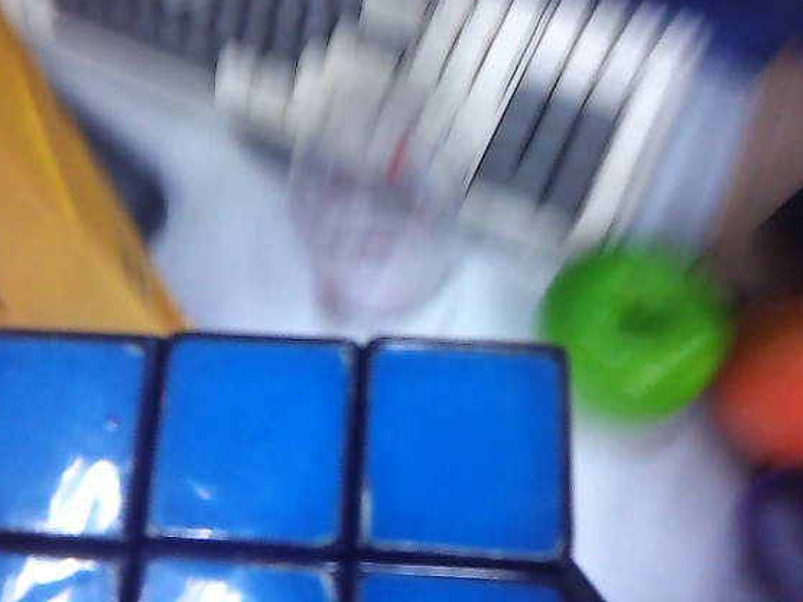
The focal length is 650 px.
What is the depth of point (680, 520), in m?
0.317
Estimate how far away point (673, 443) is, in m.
0.332
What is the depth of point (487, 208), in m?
0.359
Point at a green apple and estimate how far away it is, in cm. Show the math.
Location: (640, 321)
Opposite edges: (599, 250), (680, 407)
Apparent size = sqrt((680 - 599)**2 + (407 - 250)**2) = 177 px
Real size ~ 7.7 cm
Distance from the camera = focal length * real size / apparent size = 650 * 7.7 / 177 = 28.3 cm
